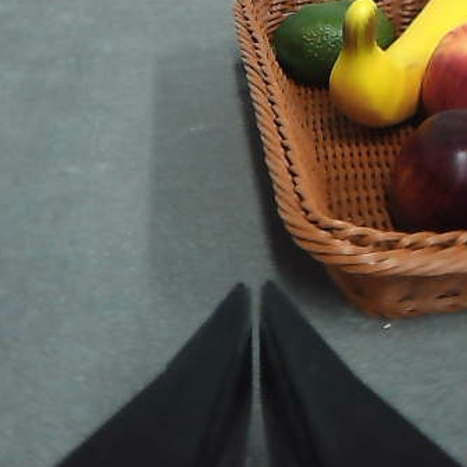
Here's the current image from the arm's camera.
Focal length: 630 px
Prompt: Suppose a straight sweep across the picture passes the yellow banana seen at [413, 43] and then the green avocado seen at [317, 38]. Does it end on the left or right side?
(a) right (b) left
Response: b

Prompt: Keeping the yellow banana seen at [413, 43] visible while masking the green avocado seen at [317, 38], from which side of the image should a card slide in: right or left?
(a) left (b) right
Response: a

